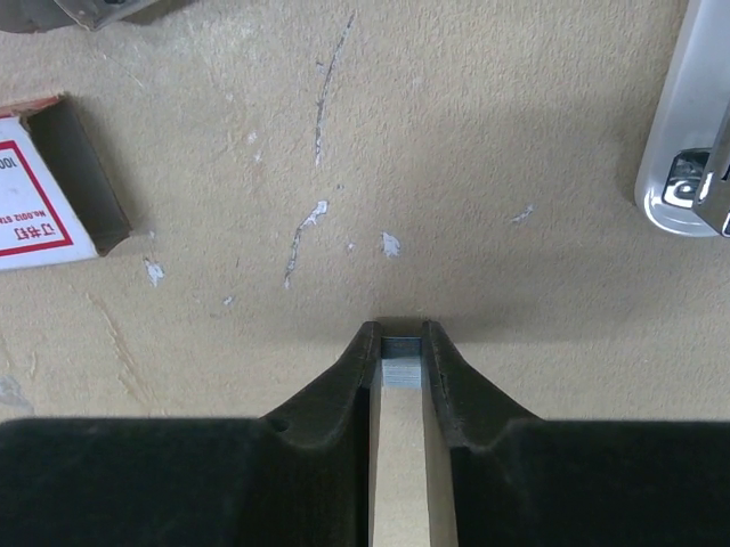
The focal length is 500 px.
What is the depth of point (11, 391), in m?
0.174
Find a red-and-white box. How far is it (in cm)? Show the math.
Pixel: (16, 207)
Edges: (0, 110), (23, 266)
Apparent span = sqrt((23 - 0)**2 + (266 - 110)**2) = 158 px
Actual span ~ 4.0 cm
Distance = focal length * actual span / apparent span = 500 * 4.0 / 158 = 12.7 cm
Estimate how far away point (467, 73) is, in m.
0.115
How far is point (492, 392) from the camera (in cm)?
9.1
